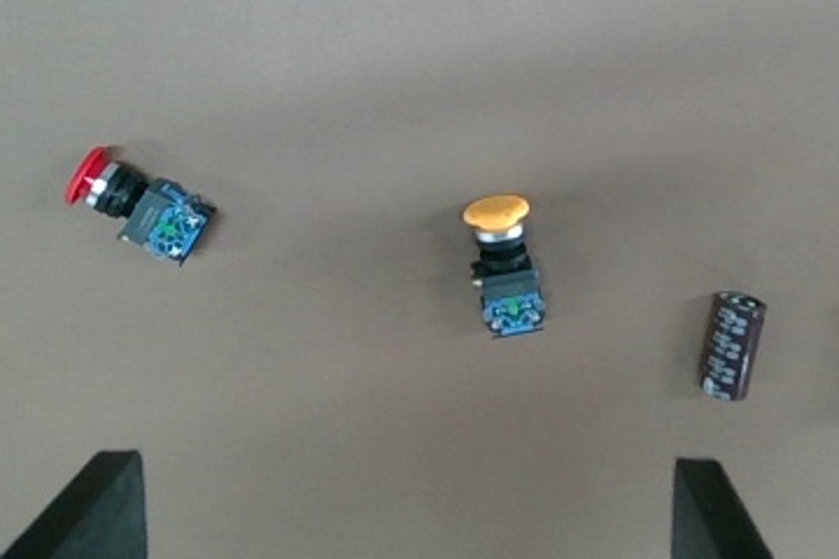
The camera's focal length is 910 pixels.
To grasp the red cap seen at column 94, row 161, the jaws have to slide left.
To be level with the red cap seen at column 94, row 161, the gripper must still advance 35.6 centimetres.
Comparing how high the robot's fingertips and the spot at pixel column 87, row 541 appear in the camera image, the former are higher.
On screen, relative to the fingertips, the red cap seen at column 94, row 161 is higher.
